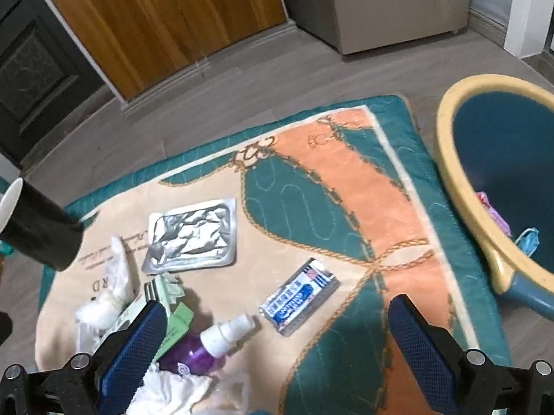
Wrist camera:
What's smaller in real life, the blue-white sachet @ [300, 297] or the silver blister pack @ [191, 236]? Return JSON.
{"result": "blue-white sachet"}
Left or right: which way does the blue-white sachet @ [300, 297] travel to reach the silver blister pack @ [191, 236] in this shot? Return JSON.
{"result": "left"}
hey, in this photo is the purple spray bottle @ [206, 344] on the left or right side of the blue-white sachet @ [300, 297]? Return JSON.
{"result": "left"}
